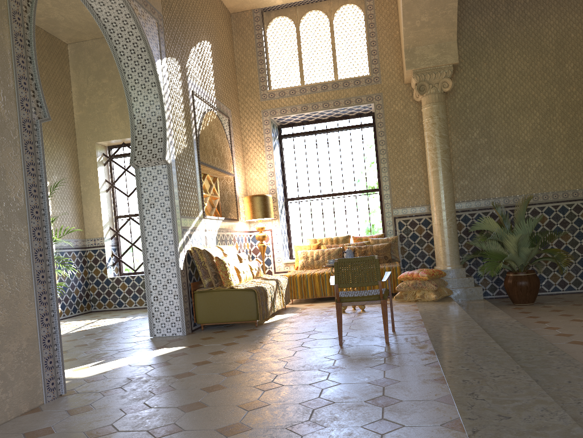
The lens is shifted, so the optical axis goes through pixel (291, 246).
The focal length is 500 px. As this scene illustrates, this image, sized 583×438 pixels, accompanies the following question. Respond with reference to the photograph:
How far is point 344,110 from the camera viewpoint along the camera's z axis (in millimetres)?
13779

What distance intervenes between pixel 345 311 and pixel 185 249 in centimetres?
342

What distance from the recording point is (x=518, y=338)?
7303 mm

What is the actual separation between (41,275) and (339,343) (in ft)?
12.8

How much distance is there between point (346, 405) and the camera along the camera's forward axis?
4.46 meters

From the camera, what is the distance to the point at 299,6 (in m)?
13.9

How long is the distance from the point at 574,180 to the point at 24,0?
39.6ft

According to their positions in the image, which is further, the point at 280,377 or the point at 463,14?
the point at 463,14

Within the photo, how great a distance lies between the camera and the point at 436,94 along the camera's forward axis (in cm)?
1208

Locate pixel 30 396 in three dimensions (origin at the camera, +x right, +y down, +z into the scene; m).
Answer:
(-2.70, 1.54, 5.21)

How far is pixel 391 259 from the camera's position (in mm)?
12707

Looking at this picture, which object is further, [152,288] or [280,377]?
[152,288]

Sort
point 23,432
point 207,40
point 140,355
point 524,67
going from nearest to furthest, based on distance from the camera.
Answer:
point 23,432, point 140,355, point 207,40, point 524,67

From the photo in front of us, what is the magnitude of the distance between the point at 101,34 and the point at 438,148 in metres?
10.1

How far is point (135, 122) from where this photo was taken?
9167 mm

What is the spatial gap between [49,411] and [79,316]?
9721mm

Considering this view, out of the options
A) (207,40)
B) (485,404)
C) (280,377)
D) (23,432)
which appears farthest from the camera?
(207,40)

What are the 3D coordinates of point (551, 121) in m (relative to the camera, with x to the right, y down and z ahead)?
(6.42, -3.09, 12.46)

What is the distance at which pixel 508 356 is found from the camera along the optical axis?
564 centimetres

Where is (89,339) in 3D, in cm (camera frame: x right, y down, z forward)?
(-387, 177, 966)

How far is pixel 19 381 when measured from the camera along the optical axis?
5.08 metres

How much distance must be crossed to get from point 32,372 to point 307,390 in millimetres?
2884

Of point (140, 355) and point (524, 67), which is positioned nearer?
point (140, 355)
